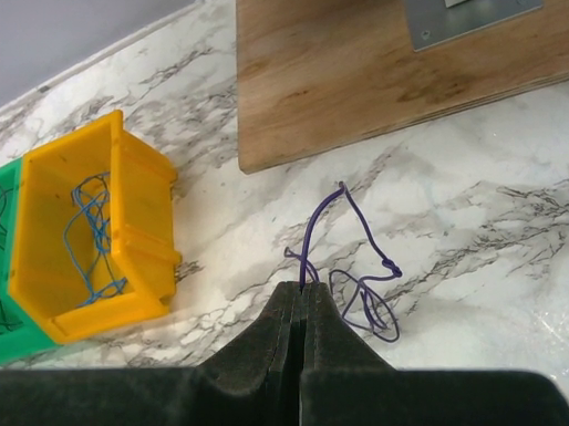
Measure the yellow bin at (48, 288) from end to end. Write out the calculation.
Physical size: about 18.4 cm
Opposite edges: (86, 127), (97, 332)
Apparent size = sqrt((97 - 86)^2 + (332 - 127)^2) = 205 px
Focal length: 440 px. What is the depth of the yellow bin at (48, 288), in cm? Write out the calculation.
Distance from the camera = focal length * physical size / apparent size = 440 * 18.4 / 205 = 39.5 cm
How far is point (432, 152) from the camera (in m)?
0.340
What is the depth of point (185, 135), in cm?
45.2
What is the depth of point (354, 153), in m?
0.366
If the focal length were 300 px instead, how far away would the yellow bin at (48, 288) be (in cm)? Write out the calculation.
Distance from the camera = focal length * physical size / apparent size = 300 * 18.4 / 205 = 26.9 cm
